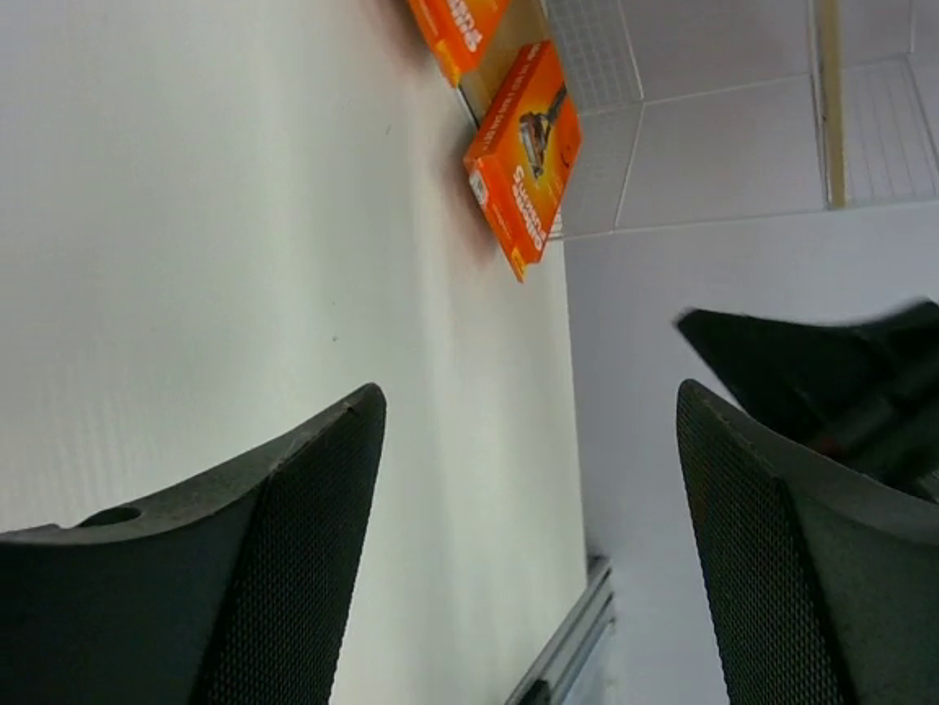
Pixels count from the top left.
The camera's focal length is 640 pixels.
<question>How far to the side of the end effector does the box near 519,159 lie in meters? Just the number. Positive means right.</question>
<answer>-0.006</answer>
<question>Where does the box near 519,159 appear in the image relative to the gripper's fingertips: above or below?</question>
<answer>above</answer>
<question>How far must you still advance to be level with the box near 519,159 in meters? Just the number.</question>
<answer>0.305</answer>
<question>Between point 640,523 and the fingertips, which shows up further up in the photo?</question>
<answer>the fingertips</answer>
